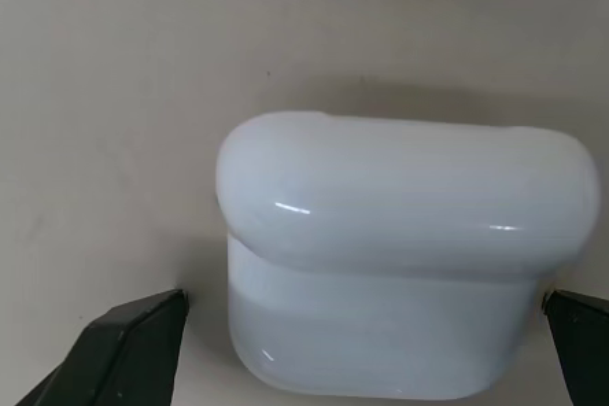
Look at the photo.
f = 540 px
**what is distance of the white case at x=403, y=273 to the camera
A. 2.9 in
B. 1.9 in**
A

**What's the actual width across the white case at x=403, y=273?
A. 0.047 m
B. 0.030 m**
A

